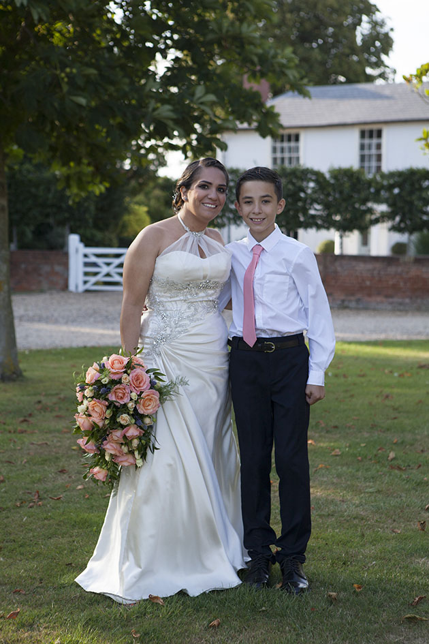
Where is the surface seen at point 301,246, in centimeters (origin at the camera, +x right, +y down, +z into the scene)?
(47, -41, 379)

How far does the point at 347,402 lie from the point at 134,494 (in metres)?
5.50

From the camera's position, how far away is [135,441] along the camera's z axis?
3.66m

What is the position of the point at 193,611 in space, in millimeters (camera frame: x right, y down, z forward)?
(-108, 1457, 3537)

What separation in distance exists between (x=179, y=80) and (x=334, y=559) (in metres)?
5.43

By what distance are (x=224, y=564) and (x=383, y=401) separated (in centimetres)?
548

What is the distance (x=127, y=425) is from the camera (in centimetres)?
367

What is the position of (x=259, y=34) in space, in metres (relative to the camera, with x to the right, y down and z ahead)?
(0.52, -3.35, 8.19)

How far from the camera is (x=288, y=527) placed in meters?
3.87

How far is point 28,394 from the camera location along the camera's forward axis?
9.05 metres

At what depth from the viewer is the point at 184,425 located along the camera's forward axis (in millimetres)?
3877

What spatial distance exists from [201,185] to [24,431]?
14.1 ft

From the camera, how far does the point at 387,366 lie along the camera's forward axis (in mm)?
11508

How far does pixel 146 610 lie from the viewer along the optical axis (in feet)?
11.6

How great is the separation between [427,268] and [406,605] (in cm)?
1823

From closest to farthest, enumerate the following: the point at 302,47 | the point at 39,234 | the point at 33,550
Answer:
1. the point at 33,550
2. the point at 39,234
3. the point at 302,47

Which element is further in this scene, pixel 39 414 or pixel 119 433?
pixel 39 414

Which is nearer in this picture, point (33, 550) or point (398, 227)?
point (33, 550)

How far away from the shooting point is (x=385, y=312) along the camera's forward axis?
20.8m

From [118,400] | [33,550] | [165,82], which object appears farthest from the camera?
[165,82]

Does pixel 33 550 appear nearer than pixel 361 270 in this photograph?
Yes

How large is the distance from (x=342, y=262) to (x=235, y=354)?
18.1 m

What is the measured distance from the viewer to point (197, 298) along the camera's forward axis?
3.99 metres
